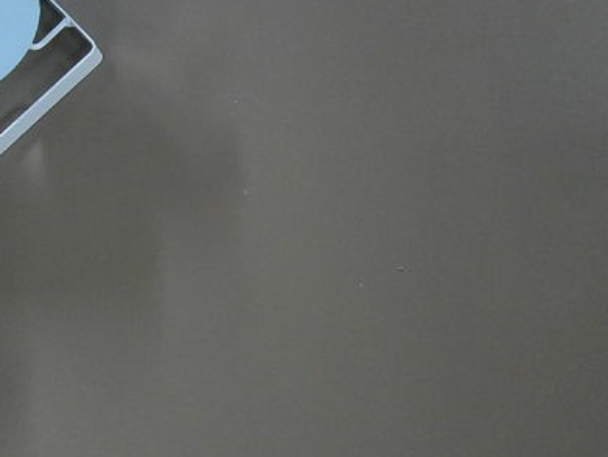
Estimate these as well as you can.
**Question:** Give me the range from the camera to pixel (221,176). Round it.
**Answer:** 39 centimetres

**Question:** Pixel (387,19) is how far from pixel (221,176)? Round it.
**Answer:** 13 centimetres

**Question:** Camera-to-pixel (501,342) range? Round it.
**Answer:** 37 centimetres

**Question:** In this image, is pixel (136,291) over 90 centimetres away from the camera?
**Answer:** No

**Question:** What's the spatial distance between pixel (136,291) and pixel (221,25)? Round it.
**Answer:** 16 centimetres

